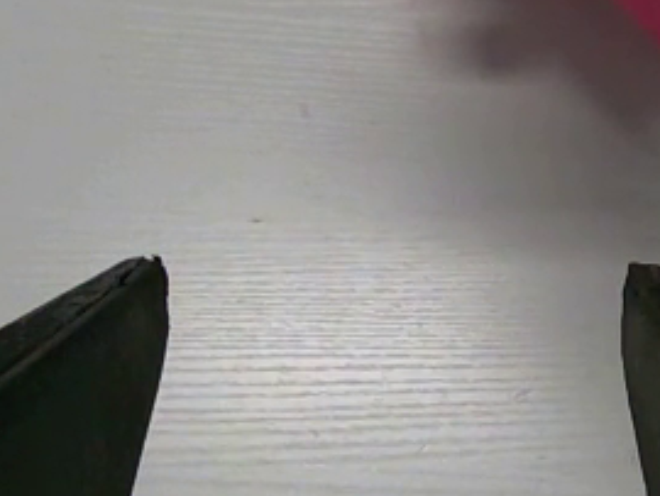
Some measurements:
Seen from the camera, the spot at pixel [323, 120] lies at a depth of 40 centimeters.
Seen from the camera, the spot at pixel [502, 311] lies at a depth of 38 centimeters.
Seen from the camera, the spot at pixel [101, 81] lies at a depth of 40 centimeters.
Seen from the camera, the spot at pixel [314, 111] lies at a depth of 40 centimeters.
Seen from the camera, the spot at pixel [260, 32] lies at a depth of 41 centimeters.
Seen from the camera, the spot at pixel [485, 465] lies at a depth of 36 centimeters.
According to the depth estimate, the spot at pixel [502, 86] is 41 centimeters from the camera.
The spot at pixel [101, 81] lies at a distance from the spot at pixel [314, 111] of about 9 centimeters.
